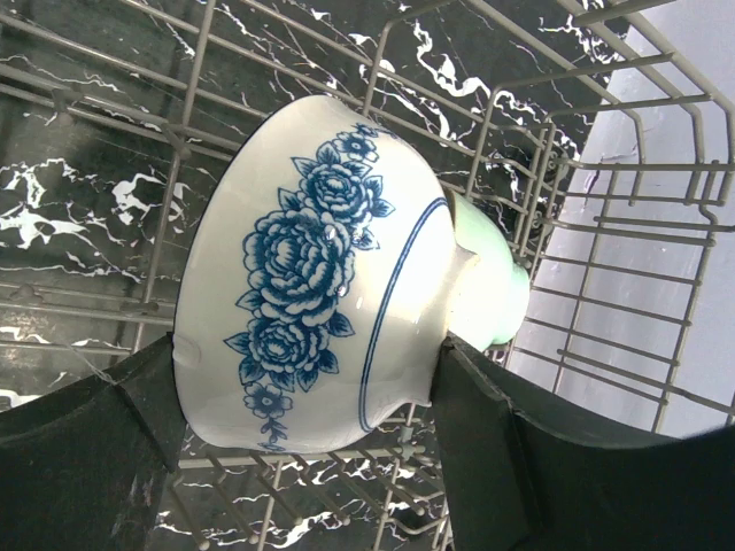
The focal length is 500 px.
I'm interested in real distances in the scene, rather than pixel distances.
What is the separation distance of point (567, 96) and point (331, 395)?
1.511 feet

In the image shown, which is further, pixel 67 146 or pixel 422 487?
pixel 422 487

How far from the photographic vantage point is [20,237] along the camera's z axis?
0.818ft

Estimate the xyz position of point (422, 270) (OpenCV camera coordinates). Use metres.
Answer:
(0.014, -0.001, 0.128)

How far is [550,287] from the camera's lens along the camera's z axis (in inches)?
18.79

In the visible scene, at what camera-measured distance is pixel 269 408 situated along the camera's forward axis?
123 millimetres

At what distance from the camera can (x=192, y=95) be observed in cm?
27.9

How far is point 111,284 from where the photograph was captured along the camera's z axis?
28.1 cm

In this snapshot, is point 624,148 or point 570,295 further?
point 624,148

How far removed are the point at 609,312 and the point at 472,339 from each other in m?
0.20

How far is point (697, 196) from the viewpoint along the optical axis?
15.79 inches

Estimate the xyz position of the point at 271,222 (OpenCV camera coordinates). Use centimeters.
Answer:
(-2.2, -1.2, 11.5)

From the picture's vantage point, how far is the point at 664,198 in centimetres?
38.8

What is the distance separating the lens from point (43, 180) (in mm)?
251

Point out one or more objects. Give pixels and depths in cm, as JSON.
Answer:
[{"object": "blue-patterned white bowl", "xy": [332, 276], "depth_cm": 11.6}, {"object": "mint bowl", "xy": [495, 293], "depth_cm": 28.7}]

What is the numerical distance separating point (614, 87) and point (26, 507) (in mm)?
593

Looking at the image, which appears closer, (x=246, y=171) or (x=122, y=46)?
(x=246, y=171)

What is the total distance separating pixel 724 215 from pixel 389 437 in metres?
0.34
